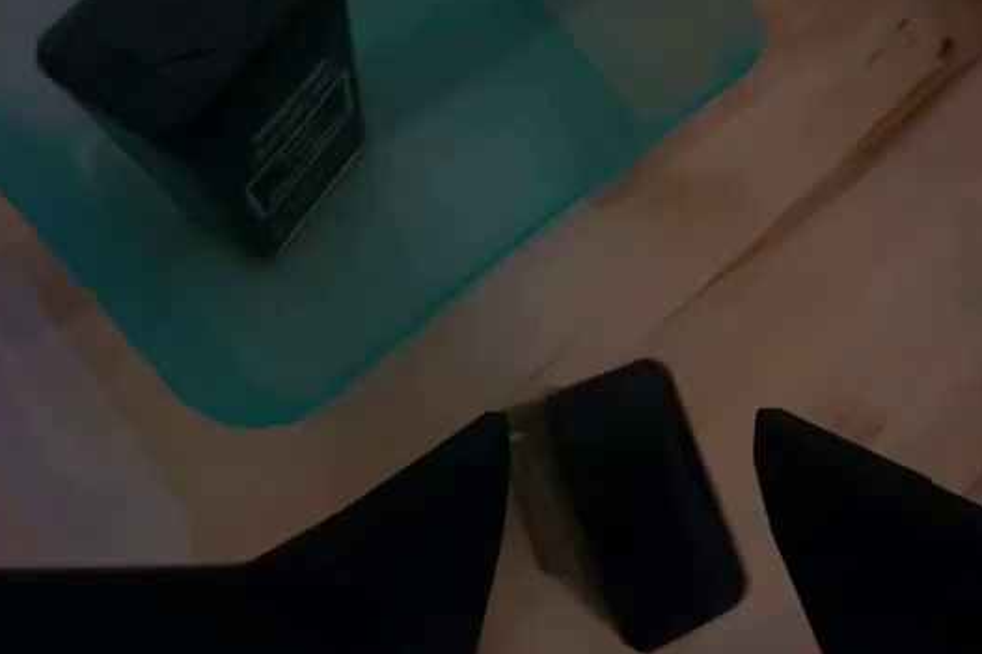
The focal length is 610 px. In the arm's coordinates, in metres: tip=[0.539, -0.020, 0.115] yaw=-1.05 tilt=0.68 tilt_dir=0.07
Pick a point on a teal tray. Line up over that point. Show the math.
Teal tray: pixel (530, 82)
Where the gripper would land: (588, 444)
Offset right in the picture ≈ 0.003 m
Offset up in the picture ≈ 0.144 m
Picture right, in the arm's axes = (cos(yaw), sin(yaw)) = (cos(-1.05), sin(-1.05)) = (0.498, -0.867)
Picture up, in the arm's axes = (-sin(yaw), cos(yaw)) = (0.867, 0.498)
Move = offset right × picture right + offset up × picture up = 0.003 × (0.498, -0.867) + 0.144 × (0.867, 0.498) = (0.126, 0.069) m
Goal = tip + move = (0.539, -0.020) + (0.126, 0.069) = (0.665, 0.049) m
Length of the move = √(0.126² + 0.069²) = 0.144 m
Lined up before the move (within 0.02 m)? 0.144 ≥ 0.02, so no
